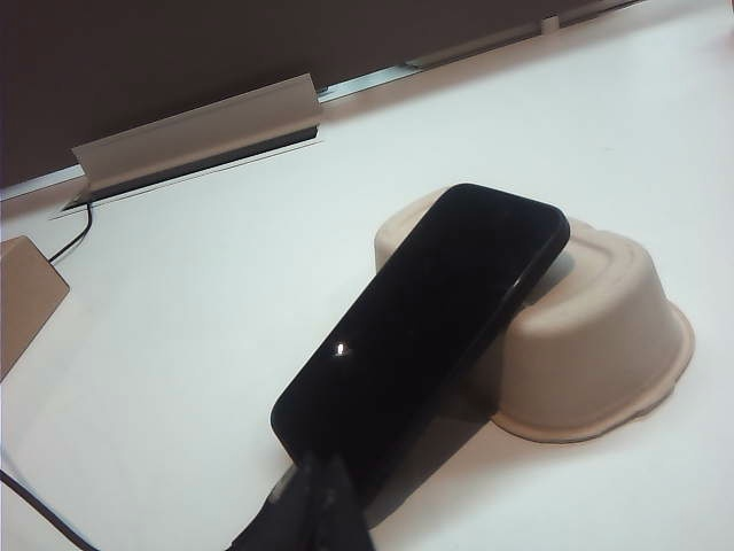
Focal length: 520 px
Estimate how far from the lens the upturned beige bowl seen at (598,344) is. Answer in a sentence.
Judging by eye, the upturned beige bowl seen at (598,344) is 8.6 inches from the camera.
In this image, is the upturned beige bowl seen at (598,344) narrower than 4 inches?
Yep
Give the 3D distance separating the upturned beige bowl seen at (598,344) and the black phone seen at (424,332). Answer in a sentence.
The distance separating the upturned beige bowl seen at (598,344) and the black phone seen at (424,332) is roughly 2.8 inches.
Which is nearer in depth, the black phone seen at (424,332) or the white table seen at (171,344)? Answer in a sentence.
In the comparison between the black phone seen at (424,332) and the white table seen at (171,344), the closer to the camera is the black phone.
